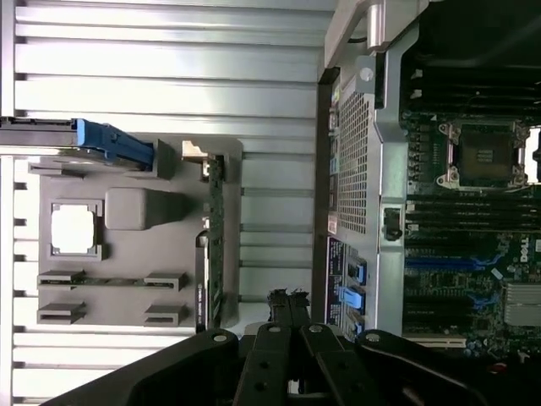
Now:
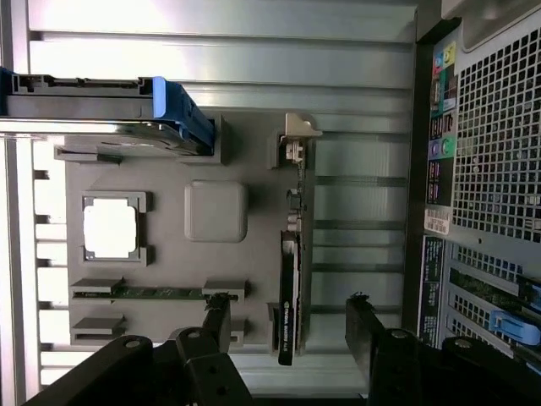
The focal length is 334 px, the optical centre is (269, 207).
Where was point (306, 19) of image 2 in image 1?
[233, 64]
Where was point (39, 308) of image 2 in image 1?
[14, 295]
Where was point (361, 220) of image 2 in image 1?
[279, 224]
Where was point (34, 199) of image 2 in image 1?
[13, 205]
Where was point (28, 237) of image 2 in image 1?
[7, 236]
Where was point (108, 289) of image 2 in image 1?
[68, 278]
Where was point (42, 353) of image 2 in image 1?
[15, 335]
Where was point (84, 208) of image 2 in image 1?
[52, 212]
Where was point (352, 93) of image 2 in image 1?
[270, 122]
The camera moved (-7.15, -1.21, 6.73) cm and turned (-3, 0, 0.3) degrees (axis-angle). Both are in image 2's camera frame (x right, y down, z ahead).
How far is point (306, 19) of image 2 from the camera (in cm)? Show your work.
Same point in image 1: (233, 64)
Lens distortion: small
Without the rotation = (233, 64) rotated by (3, 0, -0.3) degrees = (231, 43)
Disparity in x = 231 - 306 = -75 px
Pixels from centre = 231 - 269 = -38 px
Depth = (focal length × move right - pixels from centre × move ahead) / disparity = (334 × (-7.15) - (-38) × 6.73) / (-75) = (-2388.1 - (-255.74)) / (-75) = -2132.36 / (-75) = 28.4 cm
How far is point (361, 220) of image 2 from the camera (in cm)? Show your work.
Same point in image 1: (279, 224)
Lens distortion: small
Without the rotation = (279, 224) rotated by (3, 0, -0.3) degrees = (279, 206)
Disparity in x = 279 - 361 = -82 px
Pixels from centre = 279 - 269 = 10 px
Depth = (focal length × move right - pixels from centre × move ahead) / disparity = (334 × (-7.15) - 10 × 6.73) / (-82) = (-2388.1 - 67.3) / (-82) = -2455.4 / (-82) = 29.9 cm
